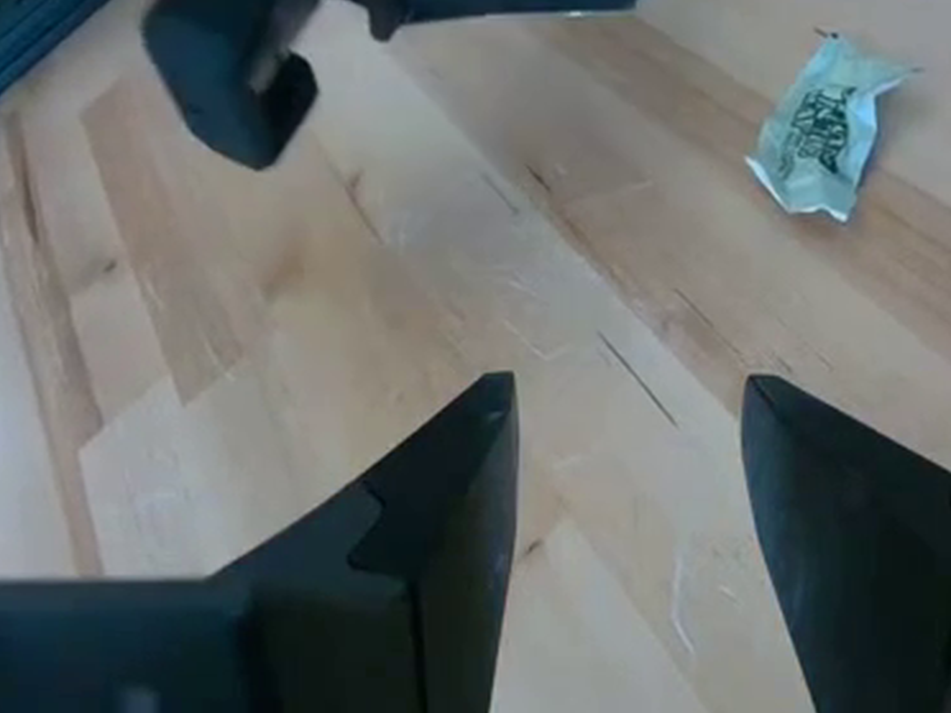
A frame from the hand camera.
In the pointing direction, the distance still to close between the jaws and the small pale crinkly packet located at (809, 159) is 11.7 cm.
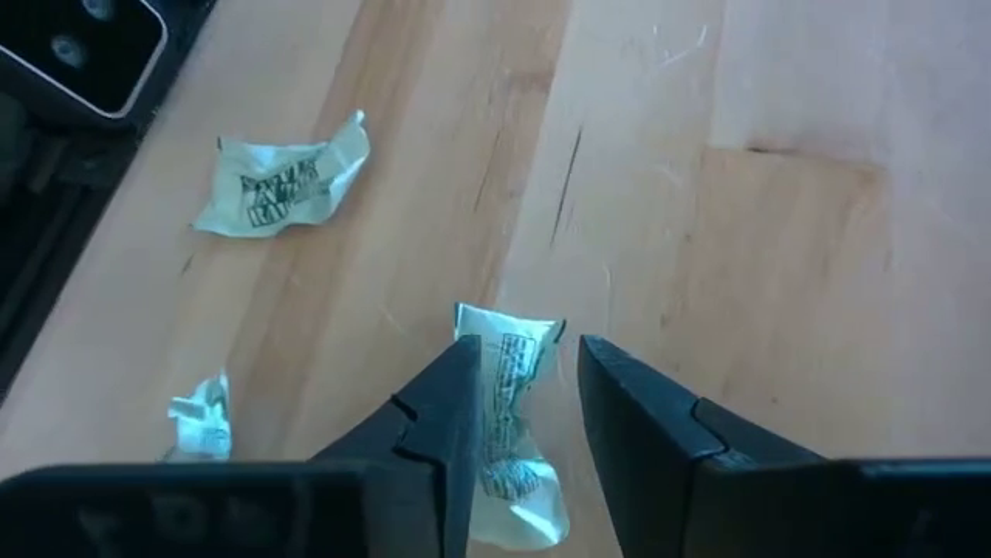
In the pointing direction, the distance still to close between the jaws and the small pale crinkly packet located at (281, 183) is 5.6 cm.
